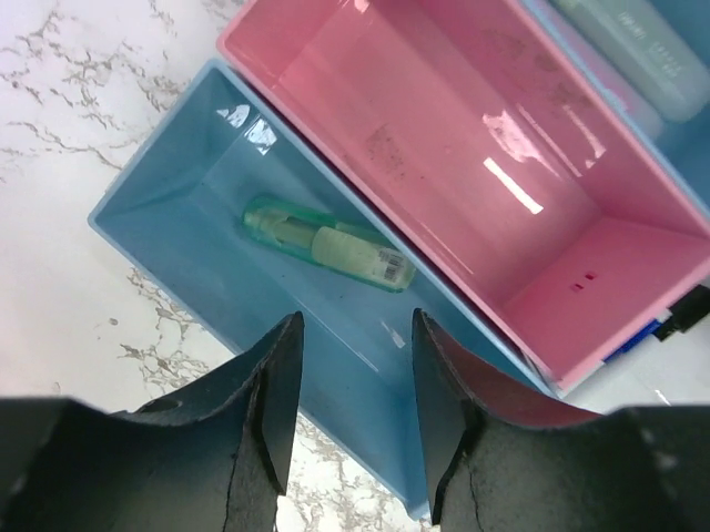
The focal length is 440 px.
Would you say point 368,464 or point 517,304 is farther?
point 517,304

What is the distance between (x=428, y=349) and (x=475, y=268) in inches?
4.67

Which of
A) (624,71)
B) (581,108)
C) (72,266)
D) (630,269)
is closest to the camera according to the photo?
(581,108)

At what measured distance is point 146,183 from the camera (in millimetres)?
162

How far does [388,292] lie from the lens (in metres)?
0.211

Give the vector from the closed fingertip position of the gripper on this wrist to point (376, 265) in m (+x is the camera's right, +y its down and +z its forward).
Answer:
(0.009, -0.020, 0.053)

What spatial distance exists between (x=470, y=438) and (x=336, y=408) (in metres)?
0.117

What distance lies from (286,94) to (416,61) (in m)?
0.062

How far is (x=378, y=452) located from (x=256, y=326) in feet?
0.239

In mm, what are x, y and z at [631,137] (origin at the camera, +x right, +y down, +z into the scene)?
(88, -42, 140)

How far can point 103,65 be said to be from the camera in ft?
0.674

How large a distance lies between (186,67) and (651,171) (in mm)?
200

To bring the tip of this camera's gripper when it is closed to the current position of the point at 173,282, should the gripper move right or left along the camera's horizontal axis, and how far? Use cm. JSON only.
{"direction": "left", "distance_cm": 6.7}

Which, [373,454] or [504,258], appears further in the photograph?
[504,258]

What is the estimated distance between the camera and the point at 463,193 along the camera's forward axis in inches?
8.35

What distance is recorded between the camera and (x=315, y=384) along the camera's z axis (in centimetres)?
17.9

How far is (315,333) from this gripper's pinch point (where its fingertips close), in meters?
0.068

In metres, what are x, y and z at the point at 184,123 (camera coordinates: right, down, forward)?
(-0.060, -0.049, 0.148)

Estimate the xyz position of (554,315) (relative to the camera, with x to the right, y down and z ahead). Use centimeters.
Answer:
(8.3, 2.0, 18.6)

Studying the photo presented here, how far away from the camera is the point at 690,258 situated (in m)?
0.147

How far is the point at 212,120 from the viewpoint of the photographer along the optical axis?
0.546 ft

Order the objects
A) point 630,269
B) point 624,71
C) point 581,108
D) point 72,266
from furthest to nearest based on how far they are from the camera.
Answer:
point 72,266, point 624,71, point 630,269, point 581,108

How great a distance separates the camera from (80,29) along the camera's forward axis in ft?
0.664

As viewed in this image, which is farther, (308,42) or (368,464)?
(308,42)

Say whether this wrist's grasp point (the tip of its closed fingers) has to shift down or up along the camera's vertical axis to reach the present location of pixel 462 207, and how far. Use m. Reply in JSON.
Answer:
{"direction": "up", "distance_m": 0.048}

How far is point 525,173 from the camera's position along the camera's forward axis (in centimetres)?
20.9

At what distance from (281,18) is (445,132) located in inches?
3.50
